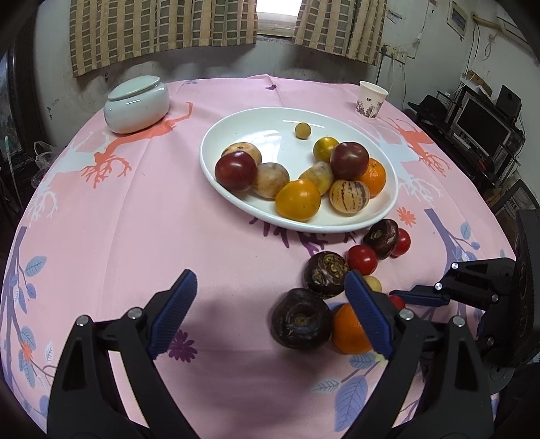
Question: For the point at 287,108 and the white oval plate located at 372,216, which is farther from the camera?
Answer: point at 287,108

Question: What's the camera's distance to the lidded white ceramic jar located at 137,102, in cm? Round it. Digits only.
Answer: 26

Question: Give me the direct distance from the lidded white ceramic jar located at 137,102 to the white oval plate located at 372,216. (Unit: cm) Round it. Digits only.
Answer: 39

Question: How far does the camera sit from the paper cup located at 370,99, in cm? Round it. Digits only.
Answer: 38

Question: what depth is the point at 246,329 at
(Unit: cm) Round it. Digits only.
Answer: 14

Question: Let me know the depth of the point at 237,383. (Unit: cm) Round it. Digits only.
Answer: 11

